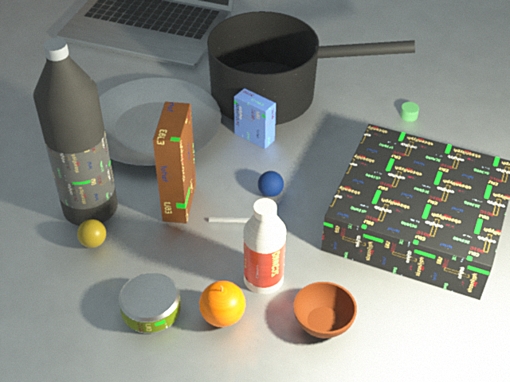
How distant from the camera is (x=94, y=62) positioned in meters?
1.49

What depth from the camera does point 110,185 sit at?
1.16m

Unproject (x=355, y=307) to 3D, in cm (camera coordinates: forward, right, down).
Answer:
(103.4, 13.8, 16.0)

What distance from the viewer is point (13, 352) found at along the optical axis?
1.02 metres

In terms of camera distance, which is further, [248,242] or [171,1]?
[171,1]

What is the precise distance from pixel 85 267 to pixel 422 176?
0.53 metres

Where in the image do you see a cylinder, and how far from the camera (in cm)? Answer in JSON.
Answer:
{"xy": [409, 111], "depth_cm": 135.6}

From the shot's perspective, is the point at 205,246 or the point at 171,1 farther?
the point at 171,1

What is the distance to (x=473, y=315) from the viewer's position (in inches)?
42.09

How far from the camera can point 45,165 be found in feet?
4.21

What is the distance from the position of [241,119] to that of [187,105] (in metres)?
0.20

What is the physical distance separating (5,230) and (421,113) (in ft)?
2.47

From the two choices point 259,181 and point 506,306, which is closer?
point 506,306

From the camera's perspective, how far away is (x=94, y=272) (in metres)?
1.12

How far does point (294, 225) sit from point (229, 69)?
301 mm

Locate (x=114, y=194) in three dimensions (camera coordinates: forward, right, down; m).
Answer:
(1.188, -0.222, 0.006)

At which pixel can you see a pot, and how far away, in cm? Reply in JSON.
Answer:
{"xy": [274, 54], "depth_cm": 147.2}

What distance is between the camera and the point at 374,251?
1105mm

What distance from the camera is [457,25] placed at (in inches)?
62.66
